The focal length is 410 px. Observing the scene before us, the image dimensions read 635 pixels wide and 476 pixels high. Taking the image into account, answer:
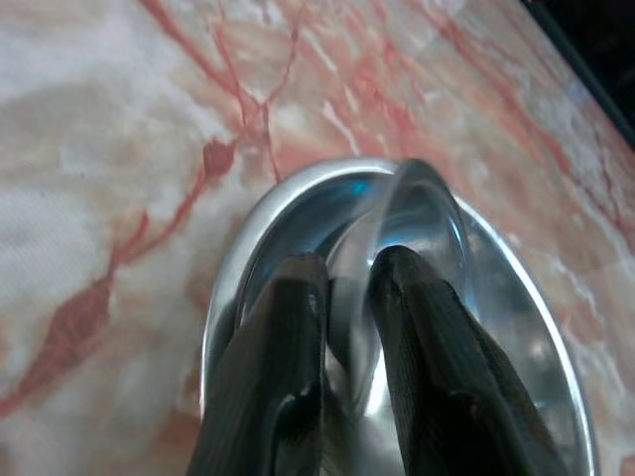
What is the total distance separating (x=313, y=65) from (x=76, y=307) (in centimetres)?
18.8

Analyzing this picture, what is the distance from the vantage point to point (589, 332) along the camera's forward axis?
307mm

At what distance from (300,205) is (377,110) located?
0.148m

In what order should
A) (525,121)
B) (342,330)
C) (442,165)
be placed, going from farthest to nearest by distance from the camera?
1. (525,121)
2. (442,165)
3. (342,330)

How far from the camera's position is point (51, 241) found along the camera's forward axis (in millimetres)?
120

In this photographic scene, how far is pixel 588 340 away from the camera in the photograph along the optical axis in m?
0.300

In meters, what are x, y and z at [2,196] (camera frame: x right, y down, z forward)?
(-0.094, -0.012, 0.118)

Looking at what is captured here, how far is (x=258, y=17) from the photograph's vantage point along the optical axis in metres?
0.232

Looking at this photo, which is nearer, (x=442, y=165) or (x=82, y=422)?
(x=82, y=422)

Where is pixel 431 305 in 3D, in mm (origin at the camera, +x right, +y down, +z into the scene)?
(19, 12, 71)

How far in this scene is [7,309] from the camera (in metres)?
0.107

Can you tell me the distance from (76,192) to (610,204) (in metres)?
0.565

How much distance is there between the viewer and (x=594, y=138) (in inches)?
23.48

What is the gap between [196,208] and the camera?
153 millimetres

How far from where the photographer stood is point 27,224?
0.119m

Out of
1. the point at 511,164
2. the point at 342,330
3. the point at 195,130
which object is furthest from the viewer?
the point at 511,164

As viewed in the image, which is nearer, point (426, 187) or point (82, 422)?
point (82, 422)

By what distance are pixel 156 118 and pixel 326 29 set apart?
159mm

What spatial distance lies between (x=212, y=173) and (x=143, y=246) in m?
0.045

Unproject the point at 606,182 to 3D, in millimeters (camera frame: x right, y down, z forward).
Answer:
(375, -72, 526)

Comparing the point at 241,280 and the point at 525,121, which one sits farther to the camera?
the point at 525,121

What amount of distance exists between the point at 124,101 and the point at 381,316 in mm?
134

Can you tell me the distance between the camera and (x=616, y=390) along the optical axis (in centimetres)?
29.2
